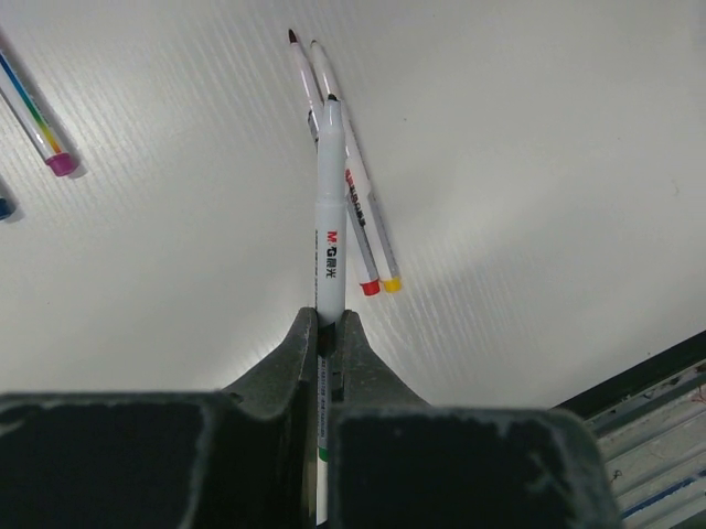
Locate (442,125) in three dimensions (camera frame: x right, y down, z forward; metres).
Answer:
(0.048, -0.074, 0.224)

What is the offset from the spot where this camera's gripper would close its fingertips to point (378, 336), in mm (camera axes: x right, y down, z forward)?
(14, 20, 91)

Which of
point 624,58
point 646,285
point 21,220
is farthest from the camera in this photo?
point 646,285

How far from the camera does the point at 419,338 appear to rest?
244 millimetres

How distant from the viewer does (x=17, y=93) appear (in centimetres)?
18.7

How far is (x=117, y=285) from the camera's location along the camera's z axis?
21.4 cm

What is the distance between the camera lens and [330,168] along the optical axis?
4.90 inches

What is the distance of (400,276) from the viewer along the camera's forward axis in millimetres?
236

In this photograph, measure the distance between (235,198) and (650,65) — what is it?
0.778 feet

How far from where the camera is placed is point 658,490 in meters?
0.289

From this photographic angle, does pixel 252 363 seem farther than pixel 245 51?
Yes

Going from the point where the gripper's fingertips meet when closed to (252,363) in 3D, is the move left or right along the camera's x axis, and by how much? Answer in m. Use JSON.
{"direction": "left", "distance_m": 0.055}

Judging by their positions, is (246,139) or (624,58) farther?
(624,58)

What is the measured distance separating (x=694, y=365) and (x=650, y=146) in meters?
0.149

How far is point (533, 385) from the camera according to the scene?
26.2cm

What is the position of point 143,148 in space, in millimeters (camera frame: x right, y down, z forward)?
(-99, -57, 205)

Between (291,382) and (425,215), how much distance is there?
16.4cm

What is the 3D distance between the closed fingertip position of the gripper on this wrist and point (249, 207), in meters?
0.099

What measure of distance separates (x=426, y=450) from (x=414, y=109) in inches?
8.38

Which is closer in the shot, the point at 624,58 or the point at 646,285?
the point at 624,58

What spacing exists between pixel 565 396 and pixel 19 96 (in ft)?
1.079

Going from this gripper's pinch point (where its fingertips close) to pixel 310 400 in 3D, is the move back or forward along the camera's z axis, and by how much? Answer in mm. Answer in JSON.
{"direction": "back", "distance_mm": 65}

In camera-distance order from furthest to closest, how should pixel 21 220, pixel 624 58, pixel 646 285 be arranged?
pixel 646 285, pixel 624 58, pixel 21 220

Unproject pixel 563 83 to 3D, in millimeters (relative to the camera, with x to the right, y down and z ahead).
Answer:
(114, -99, 230)

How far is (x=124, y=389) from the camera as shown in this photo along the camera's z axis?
224mm

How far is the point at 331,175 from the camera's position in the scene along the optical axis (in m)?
0.125
